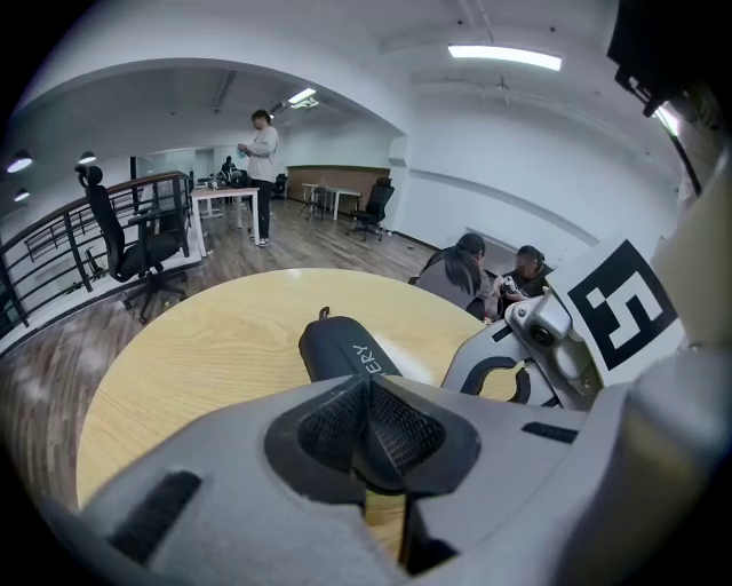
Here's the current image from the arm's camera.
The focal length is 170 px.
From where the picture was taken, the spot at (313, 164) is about 4.36 m away.
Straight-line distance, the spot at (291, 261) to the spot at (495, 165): 3.49 m.
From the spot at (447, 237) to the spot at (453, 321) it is 3.31 m.
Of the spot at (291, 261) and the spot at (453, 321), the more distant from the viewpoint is the spot at (291, 261).
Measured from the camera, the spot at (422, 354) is 0.22 m away.
